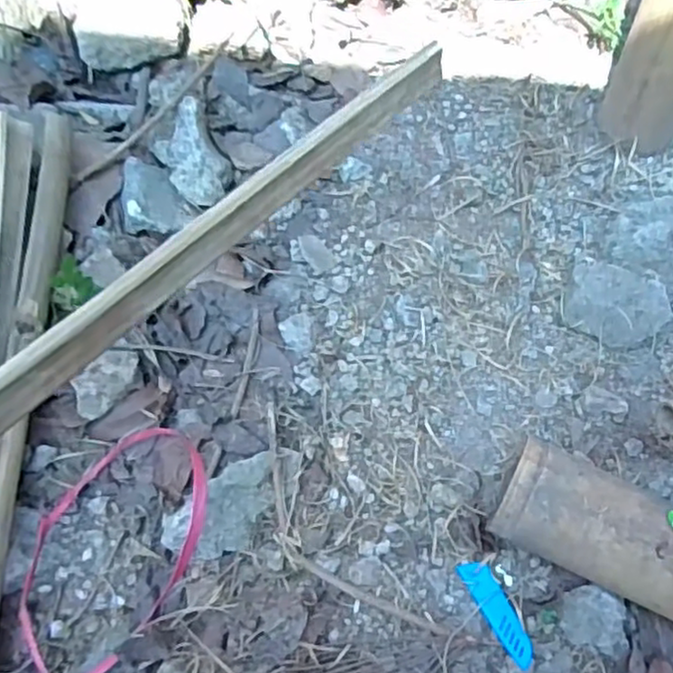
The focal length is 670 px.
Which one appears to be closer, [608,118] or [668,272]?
[668,272]

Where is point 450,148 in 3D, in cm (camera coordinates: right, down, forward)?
(13.4, -21.3, 77.4)

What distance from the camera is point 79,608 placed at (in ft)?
1.930

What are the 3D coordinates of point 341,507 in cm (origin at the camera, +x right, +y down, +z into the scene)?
(0.6, 15.9, 60.8)

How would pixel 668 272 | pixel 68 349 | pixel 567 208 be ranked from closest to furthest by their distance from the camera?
1. pixel 68 349
2. pixel 668 272
3. pixel 567 208

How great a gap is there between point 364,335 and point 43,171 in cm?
35.0

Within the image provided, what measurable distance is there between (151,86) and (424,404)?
487mm

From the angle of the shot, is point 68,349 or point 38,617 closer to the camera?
point 68,349

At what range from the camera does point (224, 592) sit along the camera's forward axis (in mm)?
576

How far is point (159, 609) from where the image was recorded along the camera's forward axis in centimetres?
57.2

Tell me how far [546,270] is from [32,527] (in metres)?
0.545

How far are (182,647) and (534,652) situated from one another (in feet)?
0.970

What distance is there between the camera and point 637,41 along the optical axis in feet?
2.104

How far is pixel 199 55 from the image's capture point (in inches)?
33.31

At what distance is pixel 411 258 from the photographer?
716 millimetres

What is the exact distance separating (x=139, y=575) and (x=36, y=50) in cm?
61.0

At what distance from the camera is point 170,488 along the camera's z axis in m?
0.630

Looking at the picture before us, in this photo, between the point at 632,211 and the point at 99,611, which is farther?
the point at 632,211

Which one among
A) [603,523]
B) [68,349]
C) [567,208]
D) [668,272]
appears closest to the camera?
[68,349]

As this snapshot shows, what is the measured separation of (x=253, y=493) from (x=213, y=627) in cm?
11.5

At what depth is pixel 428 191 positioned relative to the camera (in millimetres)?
743

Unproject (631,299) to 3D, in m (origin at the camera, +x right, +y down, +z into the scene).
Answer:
(0.294, -0.037, 0.635)

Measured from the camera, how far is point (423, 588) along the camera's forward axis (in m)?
0.572
